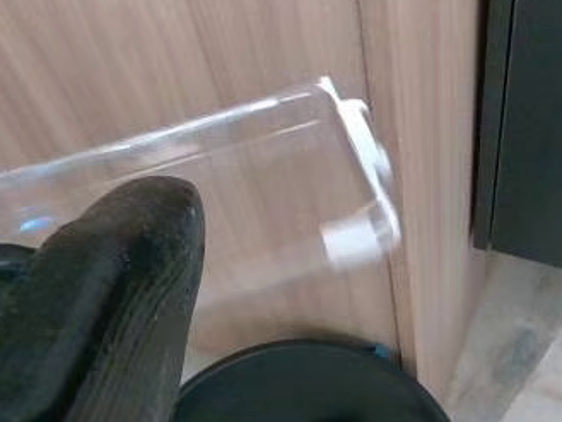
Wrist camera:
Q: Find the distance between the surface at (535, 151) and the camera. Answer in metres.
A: That's 0.582 metres.
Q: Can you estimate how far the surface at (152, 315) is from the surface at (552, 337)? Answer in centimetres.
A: Approximately 89.4 centimetres.
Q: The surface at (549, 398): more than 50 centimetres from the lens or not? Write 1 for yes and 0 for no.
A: 1
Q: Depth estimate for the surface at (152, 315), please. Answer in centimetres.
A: Around 7.5 centimetres.
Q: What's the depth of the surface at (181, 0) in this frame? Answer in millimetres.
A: 410 millimetres, roughly.
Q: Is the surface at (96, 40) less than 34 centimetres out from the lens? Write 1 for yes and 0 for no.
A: 0
